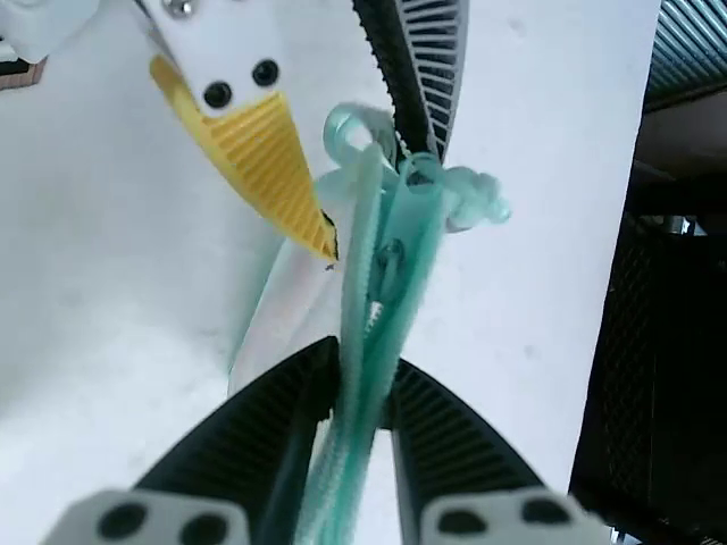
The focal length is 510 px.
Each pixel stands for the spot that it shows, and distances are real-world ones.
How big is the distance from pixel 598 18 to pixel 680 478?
0.615 m

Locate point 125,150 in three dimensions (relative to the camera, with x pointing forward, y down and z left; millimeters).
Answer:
(268, -64, 130)

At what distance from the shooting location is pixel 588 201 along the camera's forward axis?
1.664 feet

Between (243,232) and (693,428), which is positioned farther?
(693,428)

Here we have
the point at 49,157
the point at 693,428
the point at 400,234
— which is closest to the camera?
the point at 400,234

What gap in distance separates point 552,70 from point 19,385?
0.453 meters

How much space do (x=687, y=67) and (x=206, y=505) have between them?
44.23 inches

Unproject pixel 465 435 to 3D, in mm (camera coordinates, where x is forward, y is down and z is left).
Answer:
(100, 32, -17)

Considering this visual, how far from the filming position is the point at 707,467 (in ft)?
2.264

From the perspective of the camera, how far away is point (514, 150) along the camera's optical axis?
0.439 m

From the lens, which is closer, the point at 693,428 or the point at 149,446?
the point at 149,446

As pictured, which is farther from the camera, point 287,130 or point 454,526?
point 287,130

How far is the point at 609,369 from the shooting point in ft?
2.716

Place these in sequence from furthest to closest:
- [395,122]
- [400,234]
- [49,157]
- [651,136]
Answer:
1. [651,136]
2. [49,157]
3. [395,122]
4. [400,234]

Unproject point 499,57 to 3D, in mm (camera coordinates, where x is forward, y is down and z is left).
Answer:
(416, -174, -100)

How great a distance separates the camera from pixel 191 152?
0.288 meters

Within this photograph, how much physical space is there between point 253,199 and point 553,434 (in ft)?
1.573

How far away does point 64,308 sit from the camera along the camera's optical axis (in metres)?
0.261

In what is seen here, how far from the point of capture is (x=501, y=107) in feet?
1.389

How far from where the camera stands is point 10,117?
238 mm

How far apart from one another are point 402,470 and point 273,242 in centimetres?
24.3

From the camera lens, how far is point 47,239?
0.254 metres

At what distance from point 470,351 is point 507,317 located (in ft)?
0.166
